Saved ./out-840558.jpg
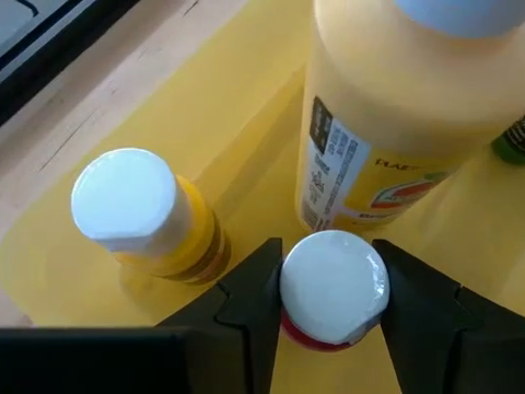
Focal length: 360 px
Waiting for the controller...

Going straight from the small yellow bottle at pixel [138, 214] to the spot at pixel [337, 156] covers 5.1 centimeters.
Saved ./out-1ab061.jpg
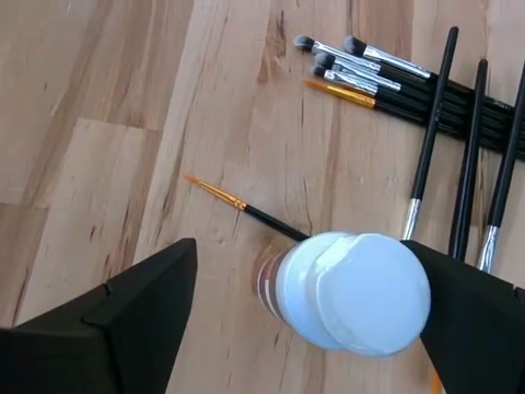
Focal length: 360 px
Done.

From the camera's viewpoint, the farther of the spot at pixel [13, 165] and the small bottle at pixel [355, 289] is the spot at pixel [13, 165].
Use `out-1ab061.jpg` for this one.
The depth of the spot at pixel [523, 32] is 22.5 centimeters.
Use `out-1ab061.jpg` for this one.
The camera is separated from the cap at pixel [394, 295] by 7.7 centimeters.
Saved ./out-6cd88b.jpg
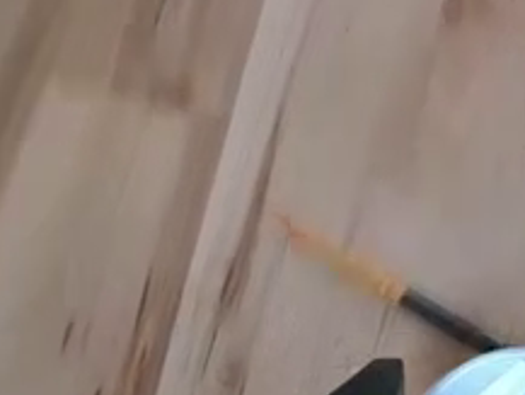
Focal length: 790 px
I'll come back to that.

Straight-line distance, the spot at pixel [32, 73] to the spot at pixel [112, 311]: 6.0 centimeters.
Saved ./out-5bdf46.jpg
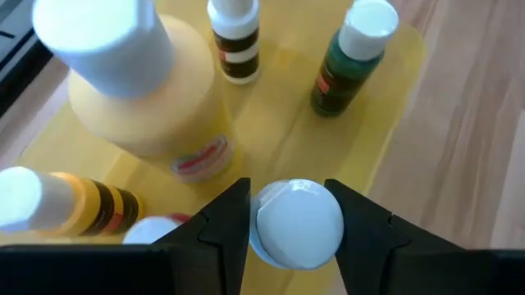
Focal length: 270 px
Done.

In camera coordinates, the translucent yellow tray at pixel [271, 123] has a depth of 22.9 centimeters.
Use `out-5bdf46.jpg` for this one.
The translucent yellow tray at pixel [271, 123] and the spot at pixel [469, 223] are 17.6 centimeters apart.
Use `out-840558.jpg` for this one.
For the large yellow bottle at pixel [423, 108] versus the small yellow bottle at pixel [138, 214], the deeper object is the small yellow bottle.
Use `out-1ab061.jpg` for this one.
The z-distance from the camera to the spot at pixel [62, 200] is 17.2 centimeters.
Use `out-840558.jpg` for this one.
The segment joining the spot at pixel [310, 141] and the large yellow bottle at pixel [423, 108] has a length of 4.1 centimeters.
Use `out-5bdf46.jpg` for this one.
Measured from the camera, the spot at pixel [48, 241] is 19.5 centimeters away.
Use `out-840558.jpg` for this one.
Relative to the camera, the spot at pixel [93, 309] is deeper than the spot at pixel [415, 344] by 11.2 centimeters.
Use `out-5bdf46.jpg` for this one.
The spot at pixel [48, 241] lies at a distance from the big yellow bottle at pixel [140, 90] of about 19.2 centimeters.
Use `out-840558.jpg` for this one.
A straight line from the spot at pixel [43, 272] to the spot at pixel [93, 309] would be 3.3 centimeters long.
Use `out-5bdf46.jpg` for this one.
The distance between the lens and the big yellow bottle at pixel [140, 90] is 7.6 centimeters.
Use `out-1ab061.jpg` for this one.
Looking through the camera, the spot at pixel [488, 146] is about 20.1 centimeters away.
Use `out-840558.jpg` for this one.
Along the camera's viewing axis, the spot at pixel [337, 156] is 8.4 centimeters out.
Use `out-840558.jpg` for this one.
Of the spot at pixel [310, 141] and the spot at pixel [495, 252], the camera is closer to the spot at pixel [310, 141].
